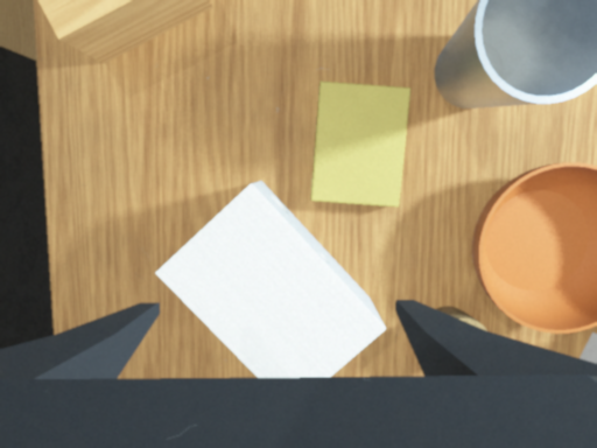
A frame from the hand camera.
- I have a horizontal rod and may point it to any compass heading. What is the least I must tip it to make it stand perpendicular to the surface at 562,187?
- about 49°
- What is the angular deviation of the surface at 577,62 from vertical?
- about 6°
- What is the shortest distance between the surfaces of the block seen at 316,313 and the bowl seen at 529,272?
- about 0.07 m
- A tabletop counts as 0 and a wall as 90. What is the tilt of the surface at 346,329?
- about 0°
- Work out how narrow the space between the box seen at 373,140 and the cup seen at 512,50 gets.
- about 0.02 m
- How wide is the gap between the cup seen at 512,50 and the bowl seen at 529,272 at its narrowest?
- about 0.04 m
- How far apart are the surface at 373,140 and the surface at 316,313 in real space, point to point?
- about 0.11 m
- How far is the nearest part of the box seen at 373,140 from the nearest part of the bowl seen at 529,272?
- about 0.05 m
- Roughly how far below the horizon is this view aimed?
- about 83°
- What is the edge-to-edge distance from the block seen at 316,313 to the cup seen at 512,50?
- about 0.12 m
